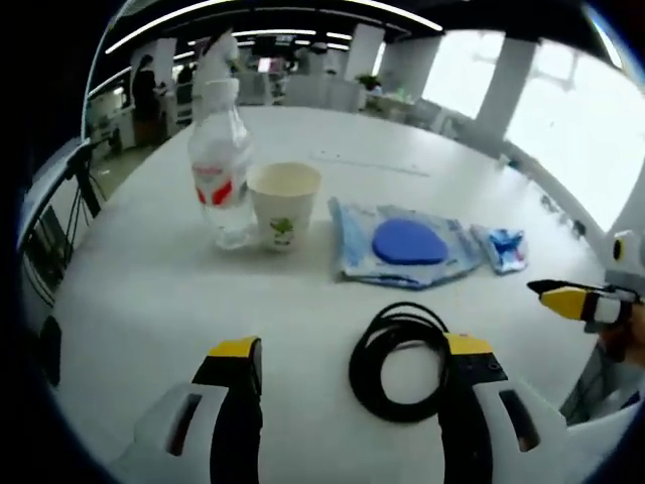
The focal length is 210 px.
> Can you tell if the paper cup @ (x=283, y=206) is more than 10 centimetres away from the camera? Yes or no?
Yes.
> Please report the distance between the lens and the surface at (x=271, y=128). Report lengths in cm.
52.8 centimetres.
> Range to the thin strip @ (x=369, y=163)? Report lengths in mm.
Estimated at 449 millimetres.
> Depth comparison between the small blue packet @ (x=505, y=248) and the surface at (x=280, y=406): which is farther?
The small blue packet @ (x=505, y=248) is farther.
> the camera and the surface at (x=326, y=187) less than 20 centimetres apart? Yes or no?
No.
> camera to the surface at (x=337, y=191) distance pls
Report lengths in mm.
Somewhere near 343 millimetres.
